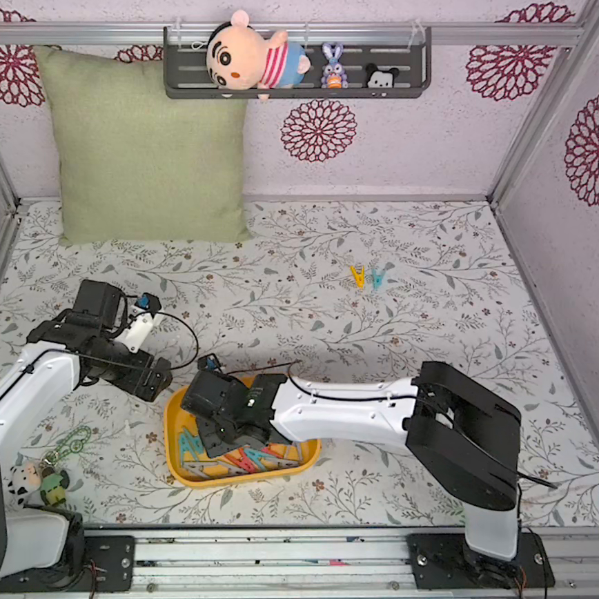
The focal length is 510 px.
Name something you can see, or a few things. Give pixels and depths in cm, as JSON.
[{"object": "green cushion pillow", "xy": [184, 155], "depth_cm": 100.1}, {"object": "plush keychain with green ring", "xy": [41, 474], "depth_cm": 82.4}]
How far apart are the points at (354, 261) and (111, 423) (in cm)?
60.1
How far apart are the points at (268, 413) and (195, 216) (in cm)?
54.4
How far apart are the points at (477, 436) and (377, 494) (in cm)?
38.3
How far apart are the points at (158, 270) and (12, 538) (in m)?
0.64
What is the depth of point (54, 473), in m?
0.83
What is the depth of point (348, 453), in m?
0.86
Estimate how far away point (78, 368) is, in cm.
60.7
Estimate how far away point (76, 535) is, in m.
0.67
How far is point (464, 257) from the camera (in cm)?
113.2
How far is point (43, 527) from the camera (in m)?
0.60
